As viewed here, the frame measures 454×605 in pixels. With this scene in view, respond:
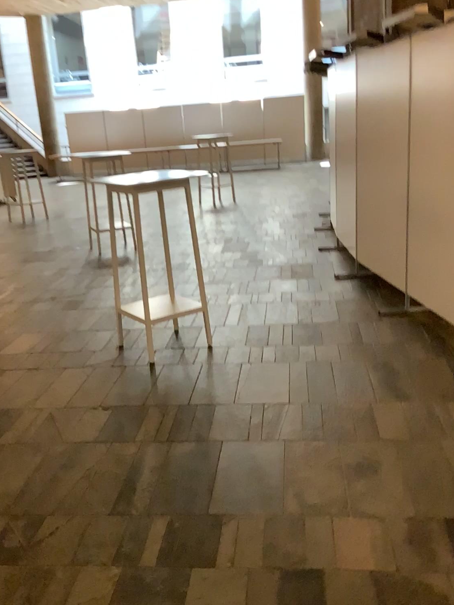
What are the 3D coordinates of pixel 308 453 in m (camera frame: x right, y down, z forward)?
(0.37, 0.68, 2.93)

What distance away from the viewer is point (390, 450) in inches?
114

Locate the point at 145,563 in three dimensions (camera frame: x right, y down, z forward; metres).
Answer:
(-0.29, 0.92, 2.29)

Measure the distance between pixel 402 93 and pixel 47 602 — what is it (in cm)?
383

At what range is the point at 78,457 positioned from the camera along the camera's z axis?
304 centimetres

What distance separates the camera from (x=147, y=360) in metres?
4.16

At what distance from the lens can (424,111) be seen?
13.7 feet

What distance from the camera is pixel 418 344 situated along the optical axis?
13.3 ft

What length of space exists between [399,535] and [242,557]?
57cm

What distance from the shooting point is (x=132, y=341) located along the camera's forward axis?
4.51 m

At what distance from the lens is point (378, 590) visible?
6.85 feet

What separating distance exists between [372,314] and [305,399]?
146cm

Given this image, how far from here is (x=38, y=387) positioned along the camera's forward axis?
387 cm

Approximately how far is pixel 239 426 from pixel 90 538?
1009 mm

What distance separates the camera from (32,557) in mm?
2357

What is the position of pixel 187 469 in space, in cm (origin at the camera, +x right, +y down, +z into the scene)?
(-18, 74, 287)

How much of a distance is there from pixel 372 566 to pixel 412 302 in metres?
2.87
